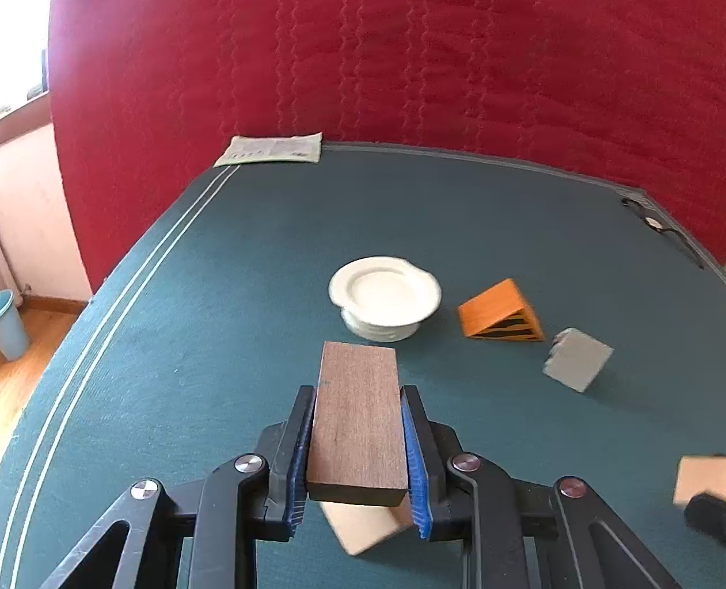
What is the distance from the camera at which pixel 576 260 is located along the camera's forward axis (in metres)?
0.302

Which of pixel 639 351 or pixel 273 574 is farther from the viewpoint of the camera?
pixel 639 351

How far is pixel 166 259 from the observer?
270mm

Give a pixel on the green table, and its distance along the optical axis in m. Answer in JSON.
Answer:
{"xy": [141, 360], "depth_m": 0.188}

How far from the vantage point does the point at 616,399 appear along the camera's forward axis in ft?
0.585

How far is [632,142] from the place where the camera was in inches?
19.13

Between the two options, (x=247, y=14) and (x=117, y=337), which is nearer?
(x=117, y=337)

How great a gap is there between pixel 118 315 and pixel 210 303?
0.075 m

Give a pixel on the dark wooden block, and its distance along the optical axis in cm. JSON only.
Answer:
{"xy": [358, 423], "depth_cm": 10.0}

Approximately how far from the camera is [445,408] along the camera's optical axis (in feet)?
0.583

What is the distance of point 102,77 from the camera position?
42.9 centimetres

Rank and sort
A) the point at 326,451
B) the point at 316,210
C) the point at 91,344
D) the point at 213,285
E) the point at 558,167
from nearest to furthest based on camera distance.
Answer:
the point at 326,451
the point at 91,344
the point at 213,285
the point at 316,210
the point at 558,167

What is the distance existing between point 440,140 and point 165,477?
1.846 feet

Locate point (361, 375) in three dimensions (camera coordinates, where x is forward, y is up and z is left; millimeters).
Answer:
(117, -27, 0)

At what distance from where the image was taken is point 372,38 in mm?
435

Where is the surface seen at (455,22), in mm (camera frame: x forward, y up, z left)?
(411, 417, -142)

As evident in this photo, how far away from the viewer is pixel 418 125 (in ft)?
1.688

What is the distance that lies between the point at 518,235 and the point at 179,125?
0.551m

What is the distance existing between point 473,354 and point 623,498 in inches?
5.11
